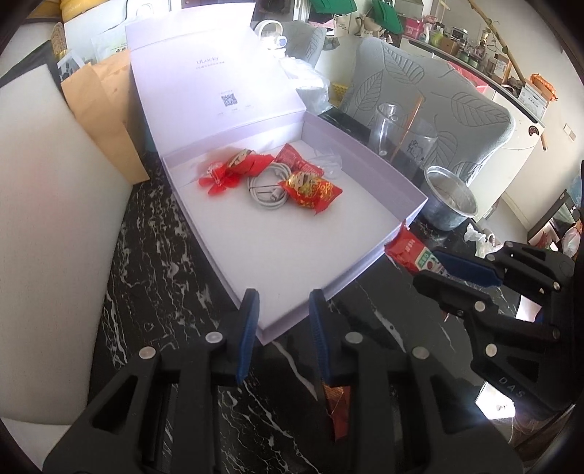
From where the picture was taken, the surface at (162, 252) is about 22.1 centimeters away.
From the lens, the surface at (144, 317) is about 17.8 centimeters away.
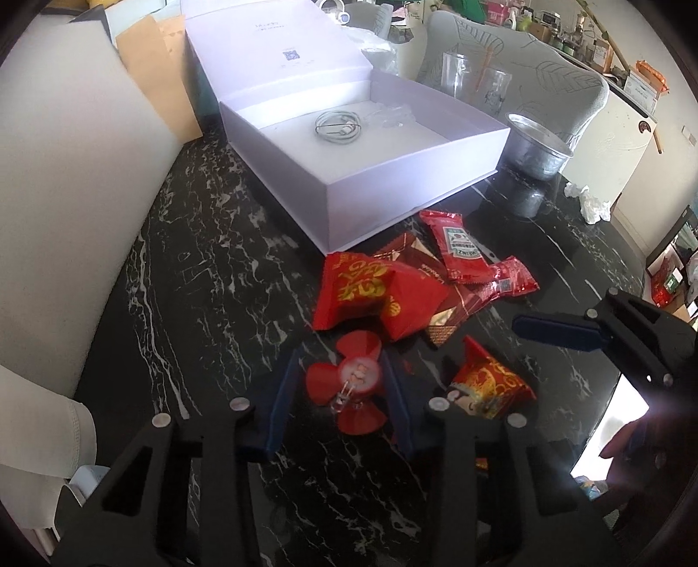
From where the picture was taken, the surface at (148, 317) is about 15.2 centimeters away.
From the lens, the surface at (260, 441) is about 6.3 centimeters away.
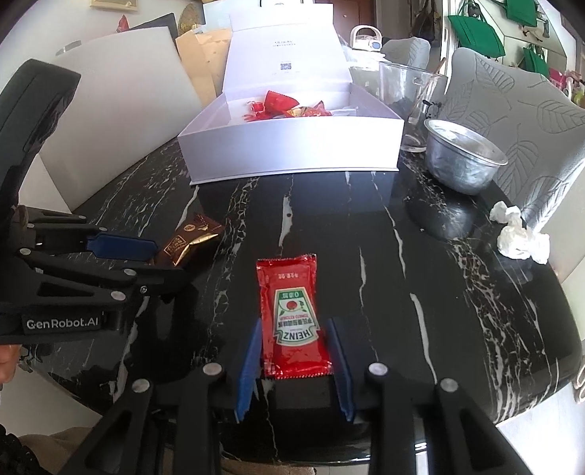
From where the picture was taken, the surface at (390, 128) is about 20.5 centimeters away.
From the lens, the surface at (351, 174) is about 23.6 centimeters away.
